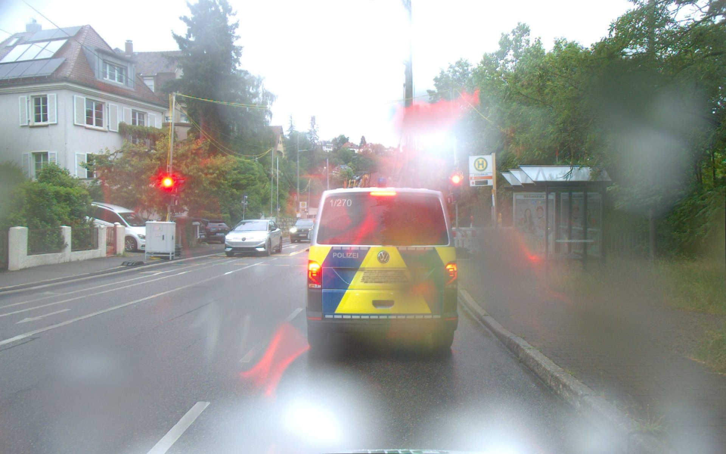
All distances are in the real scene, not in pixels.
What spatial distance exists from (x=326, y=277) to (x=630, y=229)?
1857 centimetres

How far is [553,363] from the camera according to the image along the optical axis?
634cm

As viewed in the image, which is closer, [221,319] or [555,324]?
[555,324]

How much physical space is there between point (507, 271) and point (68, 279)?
38.0ft

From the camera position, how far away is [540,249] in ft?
62.5

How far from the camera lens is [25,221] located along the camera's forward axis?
57.2 feet

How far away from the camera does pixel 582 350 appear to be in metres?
6.81

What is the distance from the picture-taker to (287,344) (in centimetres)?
784

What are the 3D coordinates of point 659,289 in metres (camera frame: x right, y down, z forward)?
(5.31, 1.16, 11.17)

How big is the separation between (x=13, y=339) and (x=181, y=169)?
69.1 ft

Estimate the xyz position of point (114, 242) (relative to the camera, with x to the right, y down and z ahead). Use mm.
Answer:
(-11080, 801, 26531)

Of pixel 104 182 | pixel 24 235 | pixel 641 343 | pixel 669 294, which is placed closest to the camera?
pixel 641 343

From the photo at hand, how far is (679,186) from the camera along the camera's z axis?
20643 mm

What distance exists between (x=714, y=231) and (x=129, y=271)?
17.1 m

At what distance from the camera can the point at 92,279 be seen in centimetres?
1605

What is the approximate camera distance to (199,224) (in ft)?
113

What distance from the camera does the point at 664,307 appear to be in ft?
33.6

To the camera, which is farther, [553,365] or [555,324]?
[555,324]

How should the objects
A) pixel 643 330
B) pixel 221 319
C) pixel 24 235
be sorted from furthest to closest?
1. pixel 24 235
2. pixel 221 319
3. pixel 643 330

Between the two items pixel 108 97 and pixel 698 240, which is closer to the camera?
pixel 698 240

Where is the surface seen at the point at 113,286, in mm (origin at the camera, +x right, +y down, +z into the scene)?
(-5856, 1383, 13981)

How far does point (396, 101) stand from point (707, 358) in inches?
692

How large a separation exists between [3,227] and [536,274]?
1470cm
